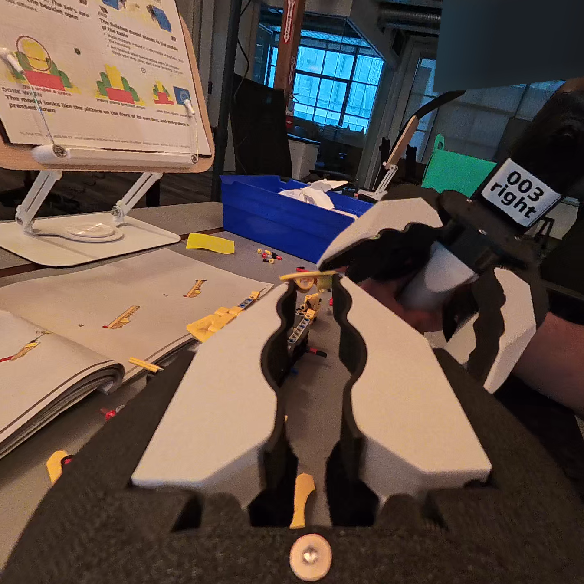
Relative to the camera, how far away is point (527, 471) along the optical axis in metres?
0.06

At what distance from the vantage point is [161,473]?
0.06m

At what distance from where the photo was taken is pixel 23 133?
0.38m

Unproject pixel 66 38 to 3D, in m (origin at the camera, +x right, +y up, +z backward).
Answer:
(-0.242, 0.270, -0.425)

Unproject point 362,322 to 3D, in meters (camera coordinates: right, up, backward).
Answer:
(0.022, -0.010, -0.104)

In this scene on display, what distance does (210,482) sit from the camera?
62 mm

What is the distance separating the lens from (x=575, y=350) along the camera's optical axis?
0.31 metres

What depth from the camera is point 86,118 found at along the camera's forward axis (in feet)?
1.43

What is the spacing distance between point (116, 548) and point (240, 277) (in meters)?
0.47

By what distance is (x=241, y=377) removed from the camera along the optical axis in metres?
0.09

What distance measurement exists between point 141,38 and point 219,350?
56.5cm

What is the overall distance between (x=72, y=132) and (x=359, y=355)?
1.489 ft

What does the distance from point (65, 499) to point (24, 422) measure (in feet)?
0.65

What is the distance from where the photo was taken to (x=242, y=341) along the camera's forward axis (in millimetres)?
98

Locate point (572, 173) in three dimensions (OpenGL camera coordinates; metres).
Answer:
(0.159, 0.065, -0.190)

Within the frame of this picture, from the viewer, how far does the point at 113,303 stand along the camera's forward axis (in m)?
0.39
